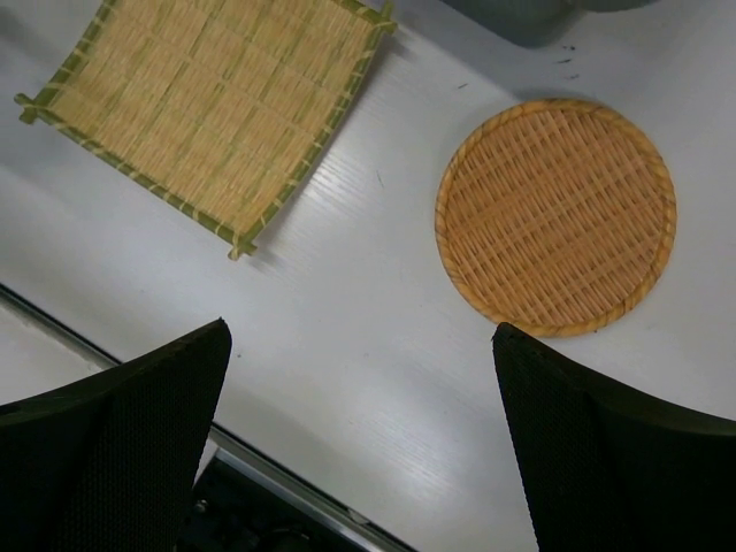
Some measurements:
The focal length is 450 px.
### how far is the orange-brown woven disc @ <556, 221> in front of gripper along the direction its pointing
Roughly 171 millimeters ahead of the tips.

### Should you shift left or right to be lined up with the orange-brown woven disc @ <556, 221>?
Pretty sure it's right.

